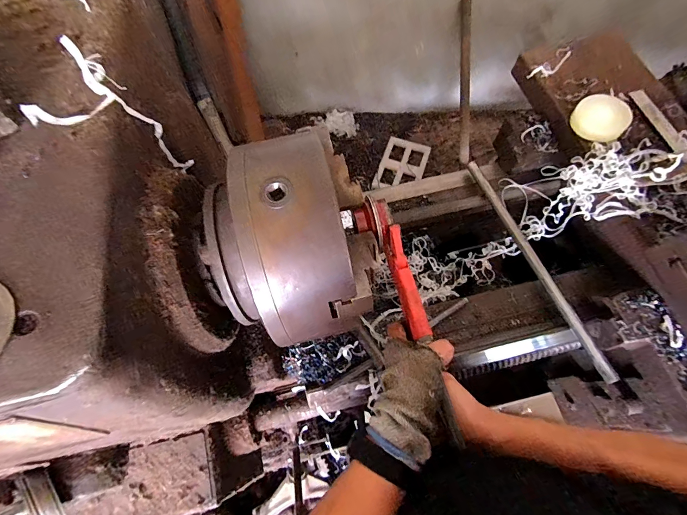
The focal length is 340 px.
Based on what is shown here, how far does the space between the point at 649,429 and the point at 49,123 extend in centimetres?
89.7

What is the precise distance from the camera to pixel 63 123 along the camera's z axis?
0.306 metres

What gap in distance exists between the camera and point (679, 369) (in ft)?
1.630

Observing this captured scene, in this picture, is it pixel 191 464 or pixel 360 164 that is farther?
pixel 360 164

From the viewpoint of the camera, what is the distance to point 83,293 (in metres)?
0.243

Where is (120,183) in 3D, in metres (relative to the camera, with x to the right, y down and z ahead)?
(-0.201, -0.067, 0.302)

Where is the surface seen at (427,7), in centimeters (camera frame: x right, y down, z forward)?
(37.1, -110.2, 148.0)

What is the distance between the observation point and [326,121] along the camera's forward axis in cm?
191.2

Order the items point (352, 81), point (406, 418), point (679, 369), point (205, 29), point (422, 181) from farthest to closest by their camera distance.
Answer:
point (352, 81), point (205, 29), point (422, 181), point (679, 369), point (406, 418)

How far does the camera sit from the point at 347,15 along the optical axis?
1522 mm

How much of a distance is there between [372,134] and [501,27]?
75.4cm

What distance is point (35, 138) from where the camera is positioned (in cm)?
29.9

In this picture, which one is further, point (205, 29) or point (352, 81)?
point (352, 81)

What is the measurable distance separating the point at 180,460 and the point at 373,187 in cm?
144.1

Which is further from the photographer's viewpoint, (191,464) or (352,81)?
(352,81)

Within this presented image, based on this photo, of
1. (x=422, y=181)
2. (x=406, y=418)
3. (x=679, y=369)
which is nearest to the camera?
(x=406, y=418)

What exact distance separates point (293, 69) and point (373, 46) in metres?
0.411

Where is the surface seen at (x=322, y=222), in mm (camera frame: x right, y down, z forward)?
(-20, -32, 305)

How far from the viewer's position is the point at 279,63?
5.336ft

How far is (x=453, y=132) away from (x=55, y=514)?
80.65 inches

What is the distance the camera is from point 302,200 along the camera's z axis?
1.012 feet

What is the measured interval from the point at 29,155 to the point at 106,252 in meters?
0.121

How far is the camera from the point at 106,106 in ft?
1.050
